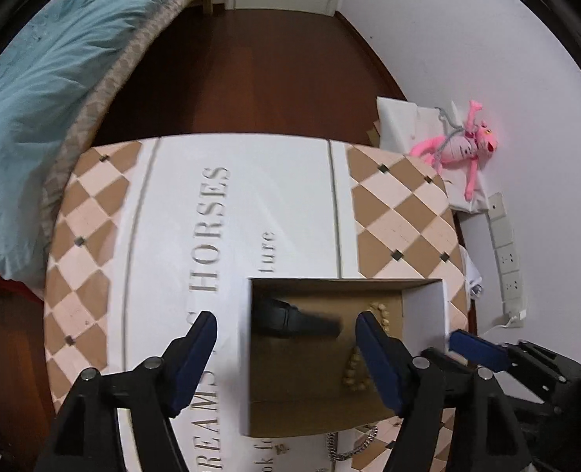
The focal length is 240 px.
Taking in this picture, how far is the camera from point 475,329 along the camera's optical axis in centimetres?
63.8

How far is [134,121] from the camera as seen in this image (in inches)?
30.99

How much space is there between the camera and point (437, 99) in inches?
29.47

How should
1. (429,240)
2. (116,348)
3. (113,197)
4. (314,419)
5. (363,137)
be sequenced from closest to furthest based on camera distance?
(314,419)
(116,348)
(113,197)
(429,240)
(363,137)

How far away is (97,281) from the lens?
7.80 inches

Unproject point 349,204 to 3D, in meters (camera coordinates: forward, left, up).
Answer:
(0.275, -0.069, 0.038)

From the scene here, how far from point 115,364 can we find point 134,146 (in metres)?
0.271

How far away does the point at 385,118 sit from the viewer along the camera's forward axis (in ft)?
2.342

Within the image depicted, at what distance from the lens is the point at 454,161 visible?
65.7cm

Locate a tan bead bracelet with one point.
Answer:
[351,369]

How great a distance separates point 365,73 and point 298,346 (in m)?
1.477

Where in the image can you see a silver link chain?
(350, 447)

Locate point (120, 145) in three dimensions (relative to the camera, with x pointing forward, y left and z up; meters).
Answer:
(0.255, 0.233, 0.131)

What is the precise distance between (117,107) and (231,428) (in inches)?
50.09

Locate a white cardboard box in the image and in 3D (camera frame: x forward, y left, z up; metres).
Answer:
(425, 310), at (0.204, -0.135, -0.071)

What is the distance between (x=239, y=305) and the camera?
22.0 centimetres

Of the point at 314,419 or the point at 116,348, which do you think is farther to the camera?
the point at 116,348

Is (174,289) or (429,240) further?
(429,240)

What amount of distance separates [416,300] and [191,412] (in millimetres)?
257

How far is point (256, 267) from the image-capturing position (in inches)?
9.22

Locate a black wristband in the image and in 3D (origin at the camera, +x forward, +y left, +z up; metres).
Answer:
(294, 319), at (0.174, -0.003, -0.063)
